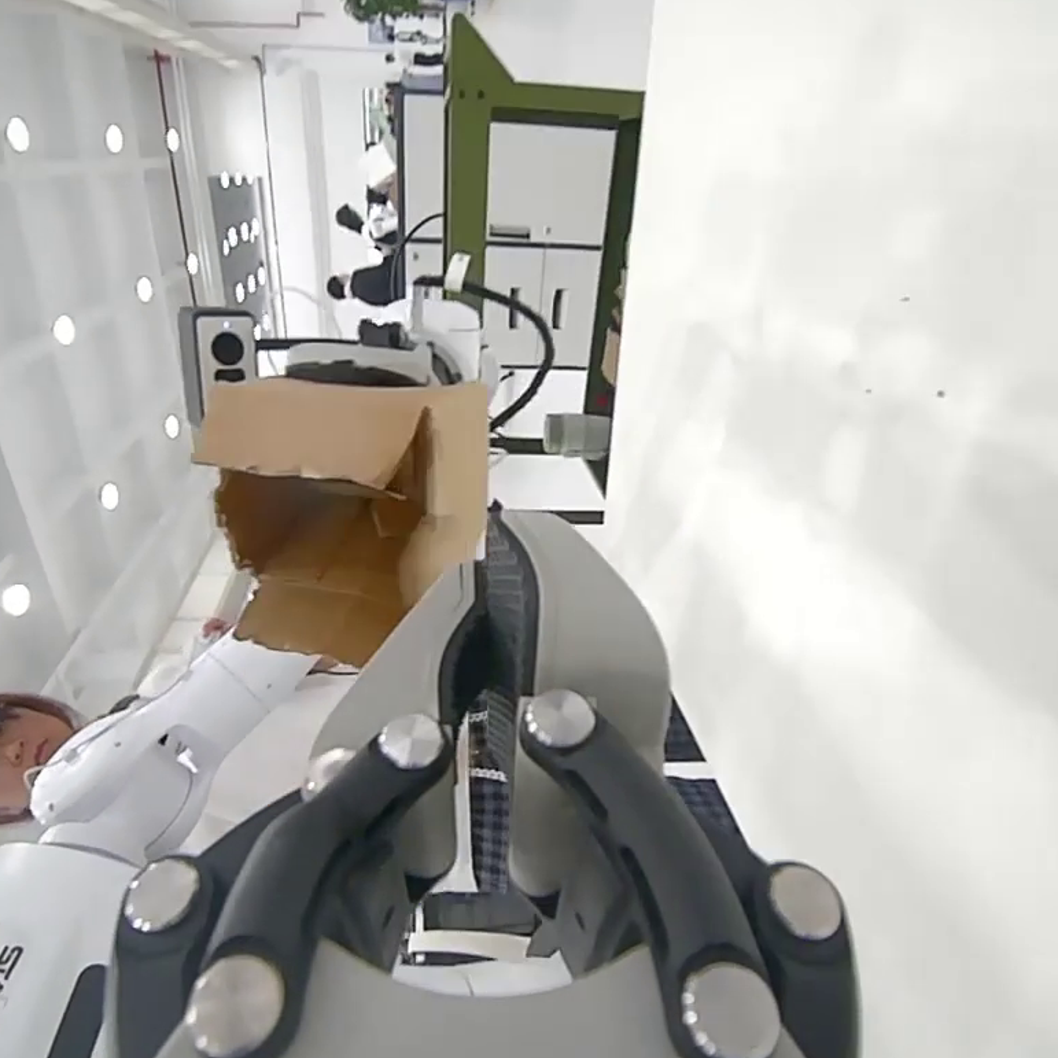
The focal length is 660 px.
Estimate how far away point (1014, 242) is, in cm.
23.1
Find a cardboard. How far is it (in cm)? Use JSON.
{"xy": [327, 556], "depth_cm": 26.4}
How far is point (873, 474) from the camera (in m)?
0.32
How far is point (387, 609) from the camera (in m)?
0.24
